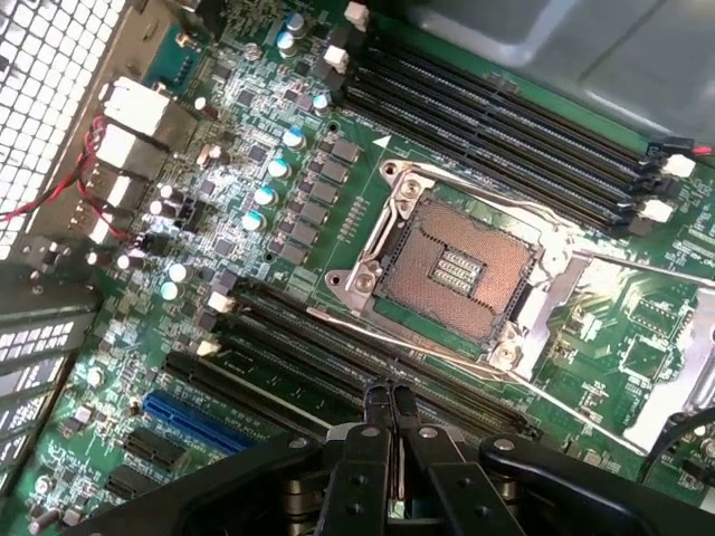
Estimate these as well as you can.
Input: How much distance separates the camera from the empty CPU socket at pixel 458,268 in cm? A rough figure will do. Return JSON.
Output: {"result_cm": 20}
Input: How much distance lies between pixel 308,103 and the empty CPU socket at pixel 458,268, point to point in cm? A rough figure will do. Return JSON.
Output: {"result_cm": 10}
Input: distance pixel 264,75 and the ram at pixel 273,379
Measure in cm. A rough figure will do. Return JSON.
Output: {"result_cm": 14}
Input: How far does the camera sit from pixel 37,183 in cm? A rough figure will do. Return JSON.
Output: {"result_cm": 17}
Input: what depth is the ram at pixel 273,379 at
Measure in cm. A rough figure will do. Return JSON.
Output: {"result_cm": 18}
Input: Pixel 579,192 — depth in cm? A rough figure will do. Return JSON.
Output: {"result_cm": 19}
Input: Camera-to-pixel 264,75 range in cm? A rough figure will do. Return JSON.
Output: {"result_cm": 20}
